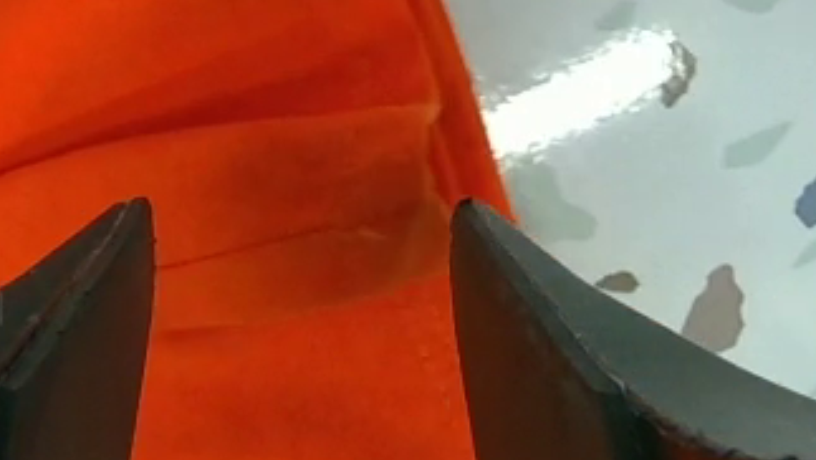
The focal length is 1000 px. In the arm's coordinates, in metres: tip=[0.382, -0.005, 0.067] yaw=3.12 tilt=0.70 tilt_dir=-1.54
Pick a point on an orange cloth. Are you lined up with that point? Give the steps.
Orange cloth: at (190, 18)
Where the gripper would land if lowered vertically: (310, 164)
Offset right in the image: about -0.023 m
Offset up in the image: about 0.028 m
Image right, in the arm's axes = (cos(yaw), sin(yaw)) = (cos(3.12), sin(3.12)) = (-1.000, 0.022)
Image up, in the arm's axes = (-sin(yaw), cos(yaw)) = (-0.022, -1.000)
Move = offset right * image right + offset up * image up = -0.023 * (-1.000, 0.022) + 0.028 * (-0.022, -1.000) = (0.022, -0.029) m
Target = tip + move = (0.382, -0.005) + (0.022, -0.029) = (0.404, -0.034) m
Length of the move = sqrt(0.022^2 + (-0.029)^2) = 0.036 m
Lined up (within 0.02 m)? 0.036 >= 0.02, so no
